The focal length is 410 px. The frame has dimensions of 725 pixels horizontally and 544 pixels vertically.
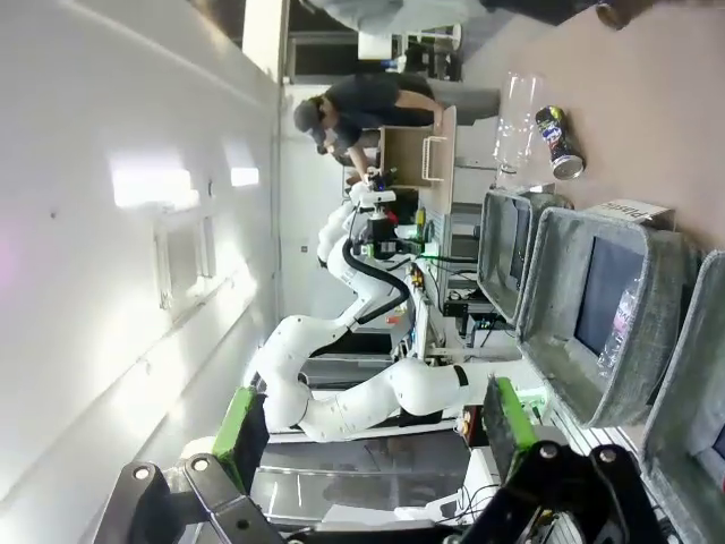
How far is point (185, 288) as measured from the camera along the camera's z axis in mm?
2885

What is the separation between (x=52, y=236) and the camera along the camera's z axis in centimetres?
148.6

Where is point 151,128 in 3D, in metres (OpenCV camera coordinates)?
(-1.386, -0.985, 2.323)

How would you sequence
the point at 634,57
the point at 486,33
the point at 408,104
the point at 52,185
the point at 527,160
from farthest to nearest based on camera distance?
1. the point at 486,33
2. the point at 408,104
3. the point at 52,185
4. the point at 527,160
5. the point at 634,57

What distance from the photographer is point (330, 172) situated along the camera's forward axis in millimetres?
5074

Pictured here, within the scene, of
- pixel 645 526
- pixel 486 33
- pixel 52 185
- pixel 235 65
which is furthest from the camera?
pixel 235 65

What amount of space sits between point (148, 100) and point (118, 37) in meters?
0.52

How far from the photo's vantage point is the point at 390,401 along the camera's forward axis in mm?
953

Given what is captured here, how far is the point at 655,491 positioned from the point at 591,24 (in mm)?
649

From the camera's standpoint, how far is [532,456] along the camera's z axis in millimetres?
92

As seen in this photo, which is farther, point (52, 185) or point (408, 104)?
point (408, 104)

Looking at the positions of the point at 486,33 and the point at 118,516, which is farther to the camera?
the point at 486,33

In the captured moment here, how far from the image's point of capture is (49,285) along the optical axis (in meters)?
1.46

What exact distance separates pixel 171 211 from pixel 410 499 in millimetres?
3135

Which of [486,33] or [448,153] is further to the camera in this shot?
[486,33]

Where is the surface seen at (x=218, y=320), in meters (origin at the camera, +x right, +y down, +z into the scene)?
(-1.293, 0.363, 3.503)

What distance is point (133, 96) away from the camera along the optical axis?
207.1 centimetres

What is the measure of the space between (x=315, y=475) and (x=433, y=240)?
2608 millimetres

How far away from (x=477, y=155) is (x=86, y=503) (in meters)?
3.22

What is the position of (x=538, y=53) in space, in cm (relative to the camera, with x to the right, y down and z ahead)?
(36.1, -46.4, 70.6)

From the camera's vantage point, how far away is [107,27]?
1670 mm

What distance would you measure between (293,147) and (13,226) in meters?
4.14

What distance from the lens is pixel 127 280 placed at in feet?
6.98
